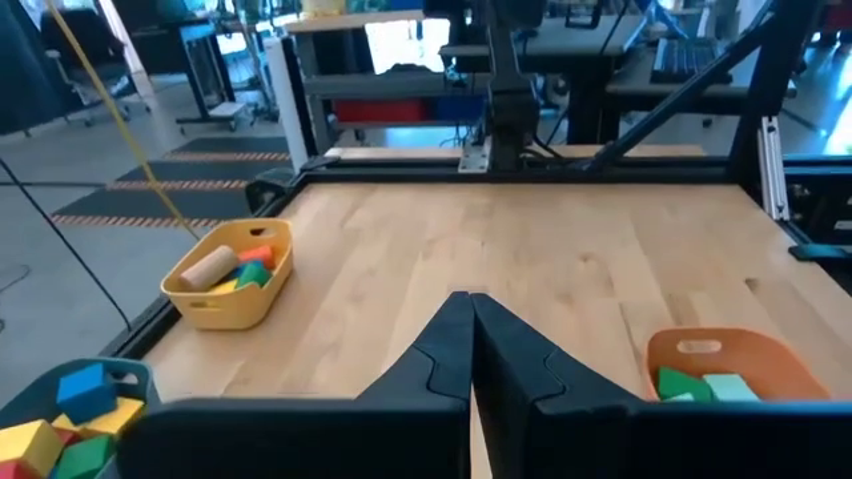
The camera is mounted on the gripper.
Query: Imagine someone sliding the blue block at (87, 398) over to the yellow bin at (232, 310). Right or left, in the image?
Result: Right.
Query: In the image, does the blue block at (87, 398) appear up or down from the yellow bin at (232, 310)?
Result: Down.
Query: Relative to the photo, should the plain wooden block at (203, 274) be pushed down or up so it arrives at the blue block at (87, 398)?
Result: Down.
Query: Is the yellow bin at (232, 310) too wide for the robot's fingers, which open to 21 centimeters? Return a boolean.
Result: False
